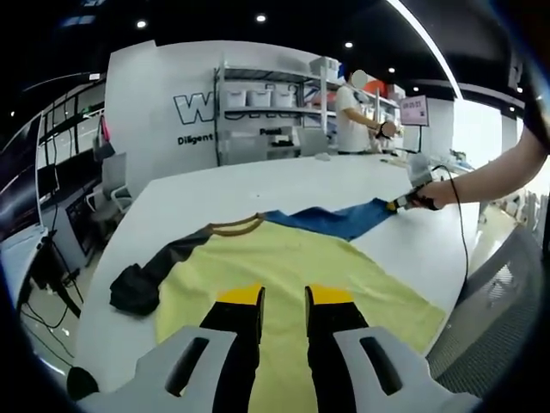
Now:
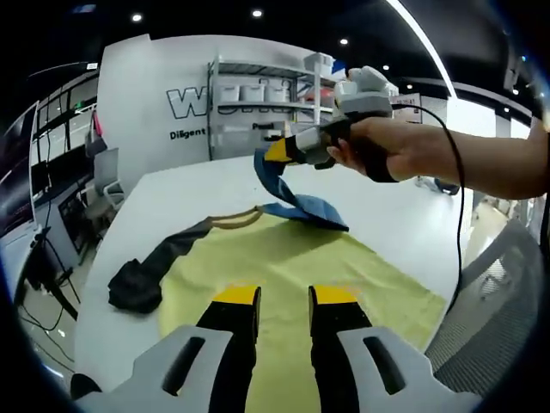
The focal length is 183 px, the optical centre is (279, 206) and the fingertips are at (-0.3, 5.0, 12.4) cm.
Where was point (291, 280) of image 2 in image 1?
[289, 288]
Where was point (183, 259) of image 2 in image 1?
[182, 265]
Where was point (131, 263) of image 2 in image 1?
[132, 268]
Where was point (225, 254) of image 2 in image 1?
[223, 261]
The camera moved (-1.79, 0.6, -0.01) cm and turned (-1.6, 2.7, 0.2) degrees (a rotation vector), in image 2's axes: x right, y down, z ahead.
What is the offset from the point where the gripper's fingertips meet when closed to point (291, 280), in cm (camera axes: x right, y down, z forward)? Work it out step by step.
In image 1: (289, 288)
Lens distortion: too large to triangulate
Depth by eye ≈ 24.7 cm
Right of the camera ≈ 1.8 cm
Down from the camera ≈ 10.6 cm
From the fingertips = (right, down, depth) - fingertips = (1.8, 10.6, 24.7) - (-0.3, 5.0, 12.4) = (2.1, 5.6, 12.3) cm
Between the fingers? no
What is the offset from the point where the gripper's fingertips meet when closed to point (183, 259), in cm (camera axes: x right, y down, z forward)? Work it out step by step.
In image 1: (182, 265)
Lens distortion: too large to triangulate
Depth by eye ≈ 26.1 cm
Right of the camera ≈ -15.7 cm
Down from the camera ≈ 8.7 cm
From the fingertips = (right, down, depth) - fingertips = (-15.7, 8.7, 26.1) - (-0.3, 5.0, 12.4) = (-15.4, 3.7, 13.7) cm
Between the fingers? no
